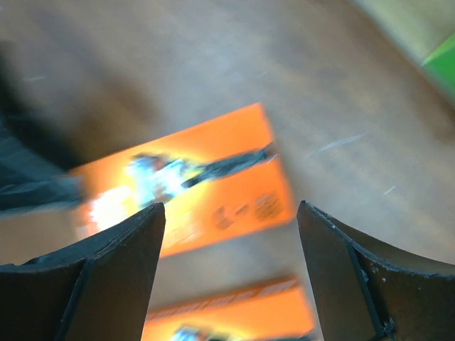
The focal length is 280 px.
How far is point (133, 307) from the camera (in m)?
0.103
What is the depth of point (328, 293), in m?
0.103
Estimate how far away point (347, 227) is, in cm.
10.7
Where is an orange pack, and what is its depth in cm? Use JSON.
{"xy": [215, 172], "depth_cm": 23.6}
